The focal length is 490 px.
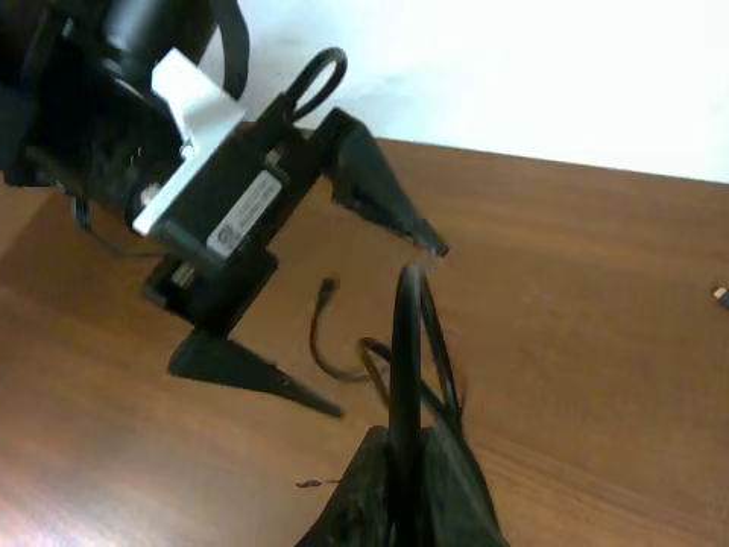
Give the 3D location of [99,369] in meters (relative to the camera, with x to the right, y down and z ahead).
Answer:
(-0.374, 0.137, 0.733)

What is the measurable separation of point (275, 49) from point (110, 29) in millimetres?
553

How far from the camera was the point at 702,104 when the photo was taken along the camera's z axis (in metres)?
0.504

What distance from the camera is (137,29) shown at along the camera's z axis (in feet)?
0.731

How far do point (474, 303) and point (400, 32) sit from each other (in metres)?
0.346

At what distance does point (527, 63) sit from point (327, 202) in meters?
0.349

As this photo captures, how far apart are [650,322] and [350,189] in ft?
1.431

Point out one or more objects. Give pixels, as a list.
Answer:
- cable (438, 348)

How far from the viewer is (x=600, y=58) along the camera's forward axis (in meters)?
0.514

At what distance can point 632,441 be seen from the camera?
47.3cm

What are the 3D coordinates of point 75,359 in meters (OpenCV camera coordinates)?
(-0.421, 0.126, 0.758)

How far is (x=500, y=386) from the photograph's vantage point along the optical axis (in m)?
0.543

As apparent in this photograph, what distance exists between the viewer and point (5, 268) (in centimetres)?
91.5

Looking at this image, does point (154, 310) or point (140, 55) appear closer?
point (140, 55)

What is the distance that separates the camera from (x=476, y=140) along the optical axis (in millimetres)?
711

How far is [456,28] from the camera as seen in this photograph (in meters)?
0.564

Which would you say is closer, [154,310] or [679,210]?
[679,210]

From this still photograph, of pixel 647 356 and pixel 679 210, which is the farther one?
pixel 679 210
